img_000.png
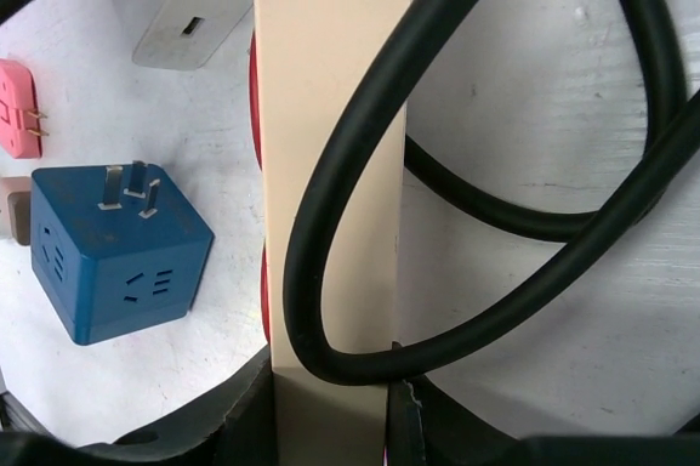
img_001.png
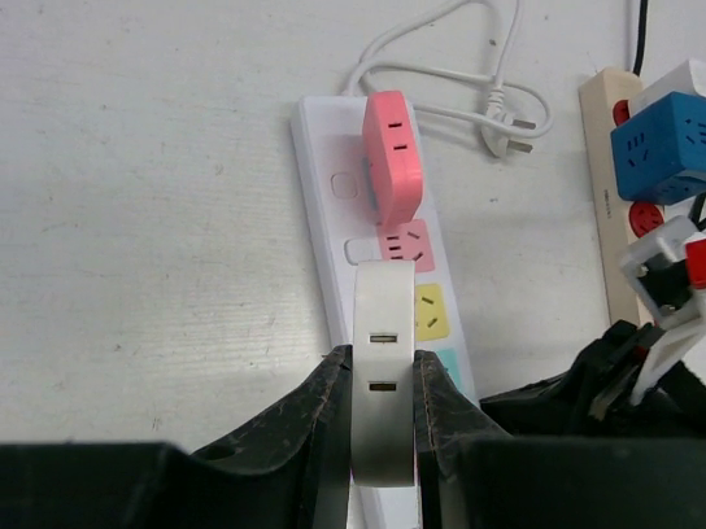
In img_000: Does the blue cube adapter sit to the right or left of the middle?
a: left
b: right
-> a: left
